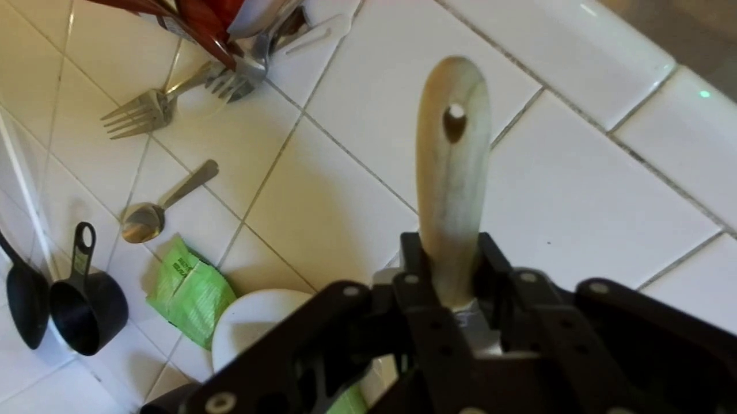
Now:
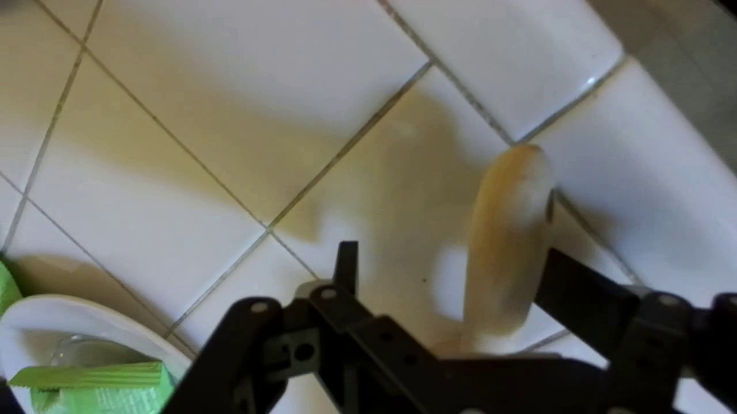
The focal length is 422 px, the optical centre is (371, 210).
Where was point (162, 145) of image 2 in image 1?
[350, 169]
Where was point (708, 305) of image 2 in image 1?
on the gripper
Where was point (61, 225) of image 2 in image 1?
[266, 240]
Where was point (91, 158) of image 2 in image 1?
[297, 186]
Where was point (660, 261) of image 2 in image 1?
[732, 201]
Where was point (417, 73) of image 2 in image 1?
[534, 96]
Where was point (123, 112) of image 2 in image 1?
[324, 151]
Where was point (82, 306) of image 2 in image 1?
[288, 293]
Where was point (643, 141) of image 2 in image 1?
[701, 117]
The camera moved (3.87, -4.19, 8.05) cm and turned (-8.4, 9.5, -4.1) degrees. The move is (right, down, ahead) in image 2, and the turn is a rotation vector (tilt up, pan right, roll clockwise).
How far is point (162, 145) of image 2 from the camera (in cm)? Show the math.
In image 1: (350, 169)
Lens distortion: small
With the camera's turn undone = (350, 169) rotated by (8.4, -9.5, 4.1) degrees = (283, 99)
Parallax in x = 283 − 162 = 121 px
Pixels from centre = 283 − 371 = -88 px
Depth = (focal length × move right − pixels from centre × move ahead) ÷ parallax = (422 × 3.87 − (-88) × 8.05) ÷ 121 = (1633.14 − (-708.4)) ÷ 121 = 2341.54 ÷ 121 = 19.4 cm
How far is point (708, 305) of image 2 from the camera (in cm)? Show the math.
In image 1: it moves with the camera, so can't triangulate
Estimated depth ≈ 11.1 cm
